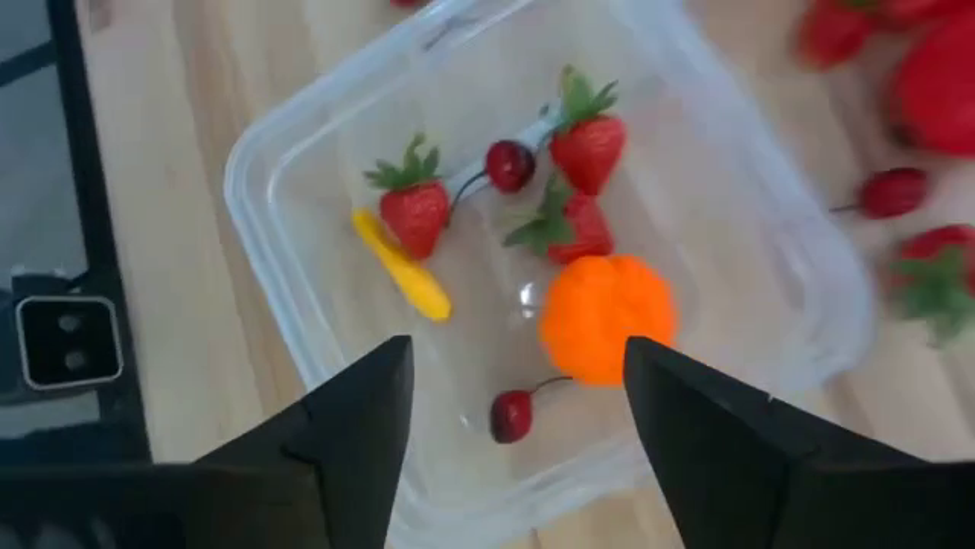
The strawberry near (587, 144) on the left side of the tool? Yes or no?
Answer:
no
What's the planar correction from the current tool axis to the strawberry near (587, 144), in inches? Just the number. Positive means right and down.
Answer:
1.2, -1.4
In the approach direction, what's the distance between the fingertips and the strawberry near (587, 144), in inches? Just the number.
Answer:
4.3
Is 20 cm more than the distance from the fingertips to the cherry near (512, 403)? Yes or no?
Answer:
yes
